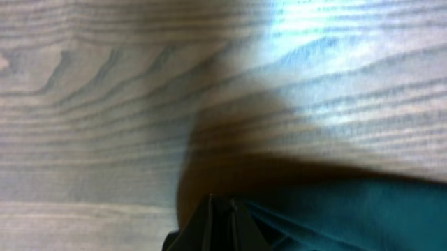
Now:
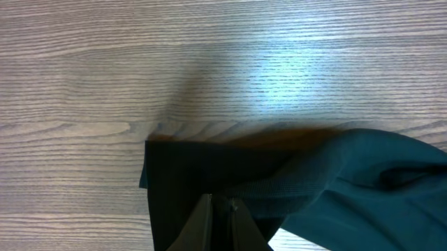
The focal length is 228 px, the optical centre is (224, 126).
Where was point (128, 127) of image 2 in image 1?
[4, 62]
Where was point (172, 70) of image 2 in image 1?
out of view
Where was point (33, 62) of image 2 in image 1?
out of view
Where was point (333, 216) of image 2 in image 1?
[401, 211]
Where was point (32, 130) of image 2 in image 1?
out of view
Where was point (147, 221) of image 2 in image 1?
[96, 211]
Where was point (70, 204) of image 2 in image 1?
out of view
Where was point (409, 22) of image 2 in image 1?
out of view
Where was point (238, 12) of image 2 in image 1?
out of view
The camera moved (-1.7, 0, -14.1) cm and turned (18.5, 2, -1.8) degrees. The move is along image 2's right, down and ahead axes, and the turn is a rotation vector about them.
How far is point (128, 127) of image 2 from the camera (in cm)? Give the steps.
In image 1: (4, 62)
Lens distortion: small
Corrected for the turn = (4, 62) rotated by (-18.5, -2, 1.8) degrees = (-1, 129)
Shift in x = -1 − 128 = -129 px
Pixels from centre = -1 − 224 = -225 px
Depth = (focal length × move right − pixels from centre × move ahead) ÷ shift = (228 × (-1.7) − (-225) × (-14.1)) ÷ (-129) = (-387.6 − 3172.5) ÷ (-129) = -3560.1 ÷ (-129) = 27.6 cm
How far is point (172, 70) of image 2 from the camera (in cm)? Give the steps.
In image 1: out of view, so can't triangulate
Depth by eye ≈ 26.2 cm
